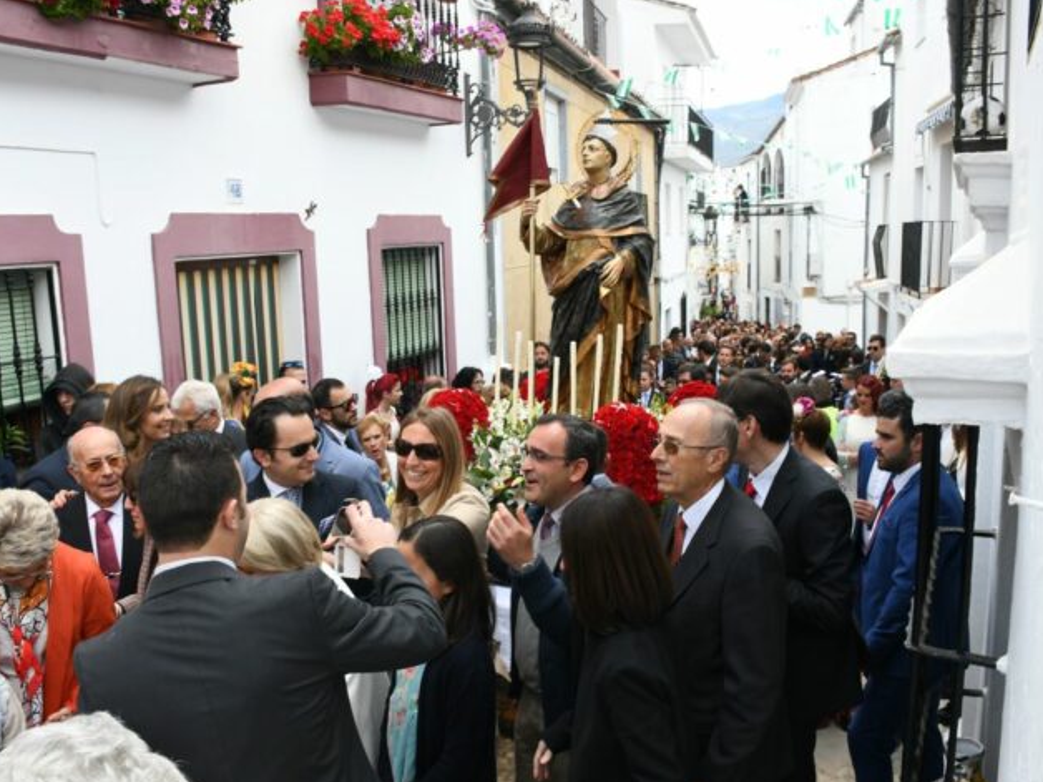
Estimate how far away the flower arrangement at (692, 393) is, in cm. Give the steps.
Edge pixels: (668, 398), (717, 389)
Actual span ≈ 21.7 cm
Span in pixels = √((717 − 668)² + (398 − 389)²) = 50 px
Focal length ≈ 1080 px
Distance from the camera = focal length × actual span ÷ span in pixels = 1080 × 21.7 ÷ 50 = 468.7 cm
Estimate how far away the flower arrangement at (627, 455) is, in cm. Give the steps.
Edge pixels: (639, 404), (644, 502)
Actual span ≈ 37.1 cm
Span in pixels = √((644 − 639)² + (502 − 404)²) = 98 px
Distance from the camera = focal length × actual span ÷ span in pixels = 1080 × 37.1 ÷ 98 = 408.9 cm
